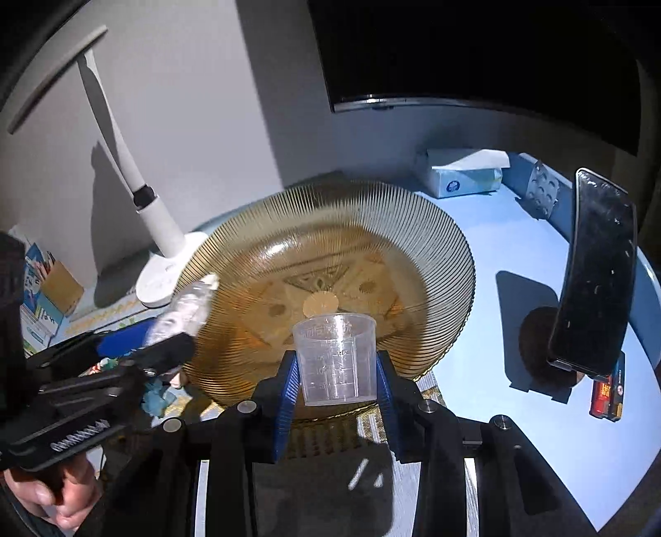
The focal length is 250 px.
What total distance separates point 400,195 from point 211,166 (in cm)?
30.2

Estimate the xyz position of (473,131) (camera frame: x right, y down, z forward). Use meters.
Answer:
(0.262, -0.300, 0.351)

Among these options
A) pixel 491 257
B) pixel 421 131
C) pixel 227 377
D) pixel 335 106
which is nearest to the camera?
pixel 227 377

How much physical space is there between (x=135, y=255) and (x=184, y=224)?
152 millimetres

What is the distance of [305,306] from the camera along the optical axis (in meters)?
0.264

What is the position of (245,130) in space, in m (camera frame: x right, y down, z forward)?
(-0.133, -0.246, 0.314)

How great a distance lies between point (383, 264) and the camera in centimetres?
28.1

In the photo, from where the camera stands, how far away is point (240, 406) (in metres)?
0.076

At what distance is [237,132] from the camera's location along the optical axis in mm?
313

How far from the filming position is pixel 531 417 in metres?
0.144

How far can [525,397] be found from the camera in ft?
0.518

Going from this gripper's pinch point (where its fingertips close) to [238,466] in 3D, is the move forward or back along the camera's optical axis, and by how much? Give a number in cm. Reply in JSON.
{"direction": "back", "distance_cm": 7.8}

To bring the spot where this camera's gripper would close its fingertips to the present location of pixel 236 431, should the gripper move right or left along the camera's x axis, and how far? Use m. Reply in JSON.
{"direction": "left", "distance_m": 0.029}

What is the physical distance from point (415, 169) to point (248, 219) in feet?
0.993

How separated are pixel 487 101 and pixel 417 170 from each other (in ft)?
0.617

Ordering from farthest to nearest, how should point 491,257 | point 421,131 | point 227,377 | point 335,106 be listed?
point 421,131 > point 491,257 > point 335,106 > point 227,377

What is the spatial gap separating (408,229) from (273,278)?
6.51 inches

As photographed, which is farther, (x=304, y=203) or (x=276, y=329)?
(x=304, y=203)

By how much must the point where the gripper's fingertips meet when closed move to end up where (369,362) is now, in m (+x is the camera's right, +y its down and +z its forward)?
(0.017, -0.002, -0.009)

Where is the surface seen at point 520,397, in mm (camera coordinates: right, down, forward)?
(159, 89, 159)

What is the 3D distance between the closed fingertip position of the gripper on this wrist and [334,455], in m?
0.094

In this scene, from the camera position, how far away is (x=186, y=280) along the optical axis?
0.741 feet

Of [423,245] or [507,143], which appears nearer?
[423,245]

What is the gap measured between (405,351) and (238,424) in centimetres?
16.5

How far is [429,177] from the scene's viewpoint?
0.354m

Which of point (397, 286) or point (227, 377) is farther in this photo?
point (397, 286)

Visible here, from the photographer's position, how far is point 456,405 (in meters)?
0.171
